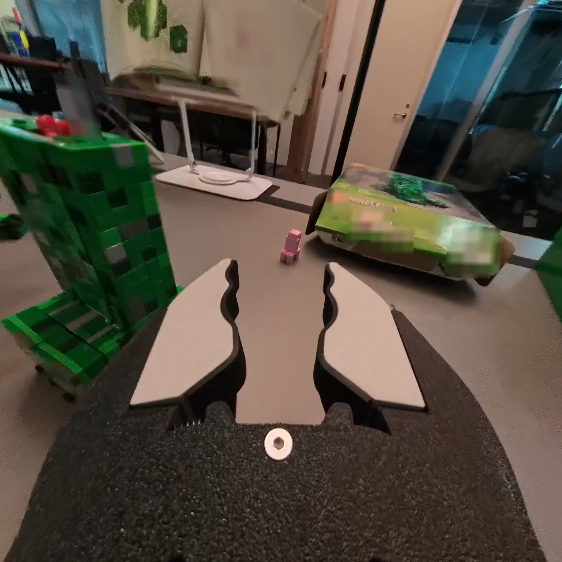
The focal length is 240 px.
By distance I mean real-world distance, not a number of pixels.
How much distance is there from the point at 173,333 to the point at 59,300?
127mm

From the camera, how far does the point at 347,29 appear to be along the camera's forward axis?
270.1 cm

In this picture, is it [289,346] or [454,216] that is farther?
[454,216]

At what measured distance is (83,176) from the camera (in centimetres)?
9.1

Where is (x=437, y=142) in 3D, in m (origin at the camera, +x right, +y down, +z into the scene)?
(2.041, -1.804, 3.076)

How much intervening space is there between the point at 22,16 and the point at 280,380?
6.582 meters

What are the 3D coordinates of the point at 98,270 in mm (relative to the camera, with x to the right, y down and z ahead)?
(-93, -5, 120)

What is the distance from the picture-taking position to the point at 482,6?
2.396 m

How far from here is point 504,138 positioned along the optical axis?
7.707 ft

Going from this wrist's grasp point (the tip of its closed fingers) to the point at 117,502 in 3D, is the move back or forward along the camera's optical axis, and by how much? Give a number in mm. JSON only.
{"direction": "back", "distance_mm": 102}

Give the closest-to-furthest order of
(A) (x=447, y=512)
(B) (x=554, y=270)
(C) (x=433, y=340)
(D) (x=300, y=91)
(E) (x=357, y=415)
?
(A) (x=447, y=512) → (E) (x=357, y=415) → (C) (x=433, y=340) → (B) (x=554, y=270) → (D) (x=300, y=91)

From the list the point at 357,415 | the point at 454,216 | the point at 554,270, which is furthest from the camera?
the point at 554,270

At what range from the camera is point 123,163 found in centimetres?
10.1

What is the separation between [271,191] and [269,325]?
15.91 inches

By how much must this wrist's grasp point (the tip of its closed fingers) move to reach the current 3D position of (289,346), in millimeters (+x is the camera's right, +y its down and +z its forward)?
(7, 67, 63)

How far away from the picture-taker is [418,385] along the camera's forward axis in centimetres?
6.5

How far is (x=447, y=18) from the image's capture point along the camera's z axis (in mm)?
2463

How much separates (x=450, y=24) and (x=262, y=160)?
254.6cm

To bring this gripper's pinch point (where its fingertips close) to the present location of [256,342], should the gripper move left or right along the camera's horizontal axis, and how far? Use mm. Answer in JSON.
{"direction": "left", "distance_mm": 22}

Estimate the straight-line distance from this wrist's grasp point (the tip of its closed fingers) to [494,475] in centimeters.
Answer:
11.6

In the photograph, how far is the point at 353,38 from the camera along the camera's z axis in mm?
2734

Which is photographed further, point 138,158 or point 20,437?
point 20,437

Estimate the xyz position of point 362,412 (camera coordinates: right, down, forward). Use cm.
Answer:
(2.2, 3.6, 6.4)

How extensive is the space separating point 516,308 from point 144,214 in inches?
16.41

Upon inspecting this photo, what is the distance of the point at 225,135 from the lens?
1675 mm

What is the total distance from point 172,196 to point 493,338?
20.32 inches

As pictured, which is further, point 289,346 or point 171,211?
point 171,211
